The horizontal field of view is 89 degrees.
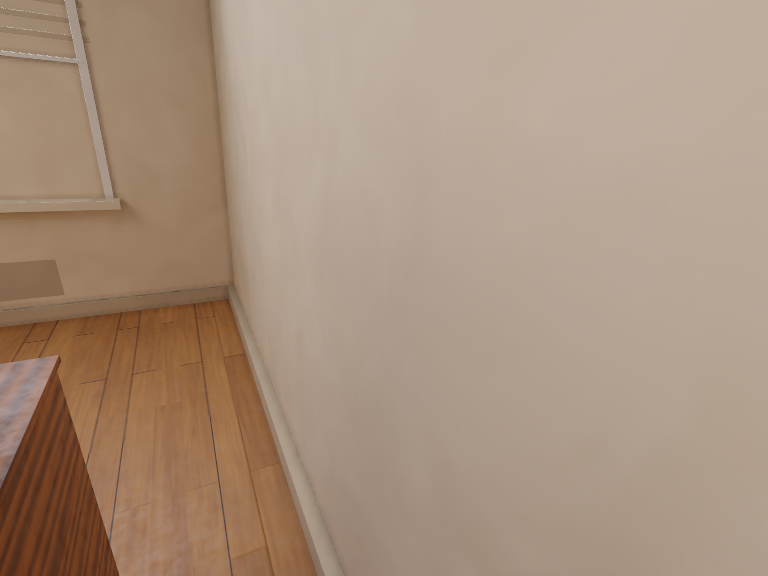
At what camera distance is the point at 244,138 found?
2.026 metres

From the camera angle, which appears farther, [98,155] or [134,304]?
[134,304]

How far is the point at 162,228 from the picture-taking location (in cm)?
299.7

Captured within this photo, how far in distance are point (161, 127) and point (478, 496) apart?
312.4 cm

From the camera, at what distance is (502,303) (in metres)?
0.479

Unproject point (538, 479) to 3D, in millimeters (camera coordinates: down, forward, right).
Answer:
(225, 460, 182)

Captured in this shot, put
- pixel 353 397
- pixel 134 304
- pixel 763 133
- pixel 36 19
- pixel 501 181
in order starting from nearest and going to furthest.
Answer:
pixel 763 133 < pixel 501 181 < pixel 353 397 < pixel 36 19 < pixel 134 304

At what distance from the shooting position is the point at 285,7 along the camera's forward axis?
1.124 metres

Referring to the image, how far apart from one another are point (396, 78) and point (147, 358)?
2.568 metres

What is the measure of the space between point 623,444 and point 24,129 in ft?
11.240

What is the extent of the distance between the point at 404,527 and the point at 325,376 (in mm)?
506

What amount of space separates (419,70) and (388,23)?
134 mm

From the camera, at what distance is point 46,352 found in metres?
2.511

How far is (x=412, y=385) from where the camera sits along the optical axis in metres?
0.711

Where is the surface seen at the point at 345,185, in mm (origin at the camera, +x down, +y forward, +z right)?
(-231, 882, -87)

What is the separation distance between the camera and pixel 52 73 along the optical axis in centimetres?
240.9

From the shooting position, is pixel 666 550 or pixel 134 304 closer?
pixel 666 550

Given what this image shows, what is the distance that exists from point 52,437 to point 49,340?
2.375 metres

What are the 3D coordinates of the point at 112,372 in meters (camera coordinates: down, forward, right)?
(0.512, 2.369, -1.645)

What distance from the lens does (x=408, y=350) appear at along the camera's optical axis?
709 mm

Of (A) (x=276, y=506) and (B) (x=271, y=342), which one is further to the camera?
(B) (x=271, y=342)

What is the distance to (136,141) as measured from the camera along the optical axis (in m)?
2.723

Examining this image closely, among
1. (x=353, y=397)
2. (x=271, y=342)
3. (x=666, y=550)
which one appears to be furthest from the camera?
(x=271, y=342)
